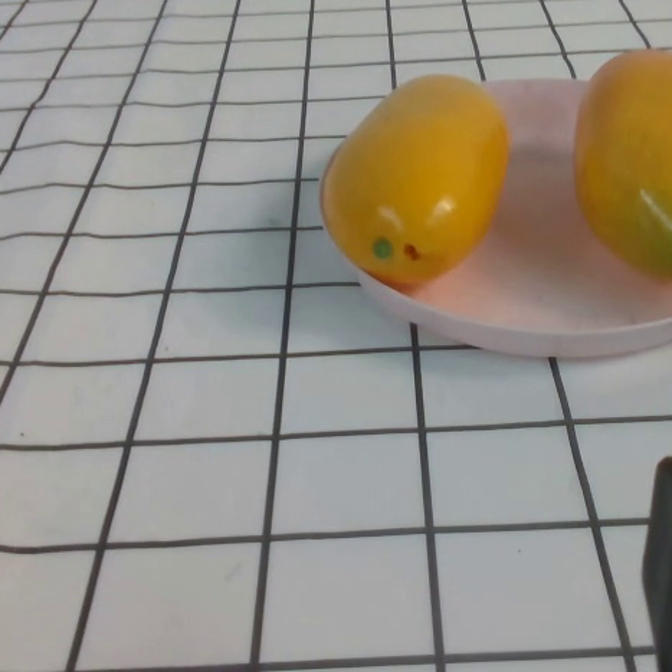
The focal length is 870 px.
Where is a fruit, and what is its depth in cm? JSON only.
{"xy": [415, 176], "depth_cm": 29.8}
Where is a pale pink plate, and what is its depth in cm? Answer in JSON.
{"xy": [540, 291], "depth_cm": 33.3}
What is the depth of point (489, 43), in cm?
50.4
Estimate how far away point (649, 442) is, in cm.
27.7
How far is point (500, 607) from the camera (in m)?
0.24
